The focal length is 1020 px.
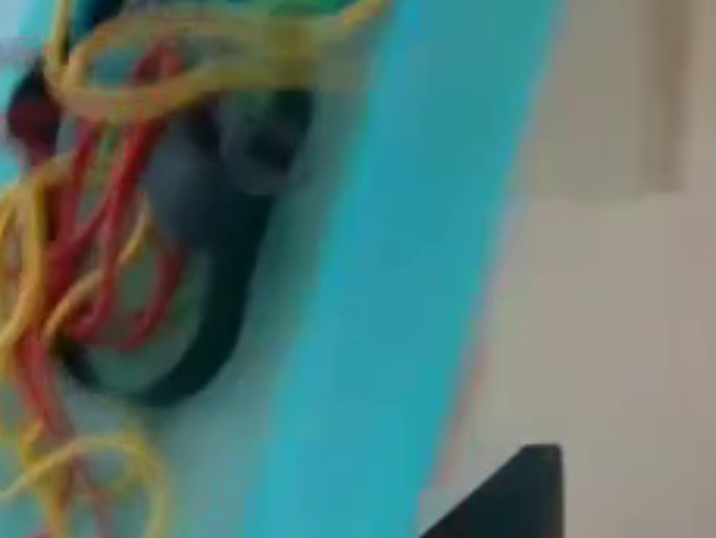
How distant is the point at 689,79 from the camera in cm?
21.5

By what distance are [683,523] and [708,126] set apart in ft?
0.278

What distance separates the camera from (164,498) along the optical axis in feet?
0.819

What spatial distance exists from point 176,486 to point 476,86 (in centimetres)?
11.8

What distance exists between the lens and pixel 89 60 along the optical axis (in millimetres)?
253

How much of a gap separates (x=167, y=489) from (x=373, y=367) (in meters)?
0.059

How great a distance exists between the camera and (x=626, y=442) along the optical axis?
0.656ft

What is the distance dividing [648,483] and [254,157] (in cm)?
11.5

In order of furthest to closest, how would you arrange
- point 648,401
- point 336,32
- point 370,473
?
1. point 336,32
2. point 370,473
3. point 648,401

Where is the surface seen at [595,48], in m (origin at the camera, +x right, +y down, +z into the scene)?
(0.055, -0.051, 0.229)

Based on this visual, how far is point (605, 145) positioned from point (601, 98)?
0.012 metres

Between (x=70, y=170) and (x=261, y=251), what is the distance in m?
0.049

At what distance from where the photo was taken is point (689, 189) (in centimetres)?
20.8

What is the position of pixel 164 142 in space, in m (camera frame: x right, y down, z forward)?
(-0.041, -0.028, 0.238)

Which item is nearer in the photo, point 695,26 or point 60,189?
point 695,26

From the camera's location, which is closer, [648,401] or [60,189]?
[648,401]

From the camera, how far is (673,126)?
0.214m

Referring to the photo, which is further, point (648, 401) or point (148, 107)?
point (148, 107)

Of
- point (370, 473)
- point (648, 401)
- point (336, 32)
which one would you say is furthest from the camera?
point (336, 32)

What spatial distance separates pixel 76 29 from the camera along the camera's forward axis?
0.921 ft

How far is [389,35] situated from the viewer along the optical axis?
25.7 cm

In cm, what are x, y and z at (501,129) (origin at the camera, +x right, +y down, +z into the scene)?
(3.4, -3.2, 23.4)

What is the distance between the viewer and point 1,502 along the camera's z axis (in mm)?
272
